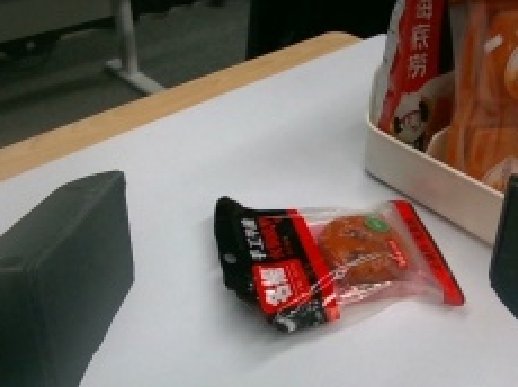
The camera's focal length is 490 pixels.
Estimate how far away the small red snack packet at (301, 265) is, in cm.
32.4
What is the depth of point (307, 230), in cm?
34.1
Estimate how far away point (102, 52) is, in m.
2.111
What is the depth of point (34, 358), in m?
0.069
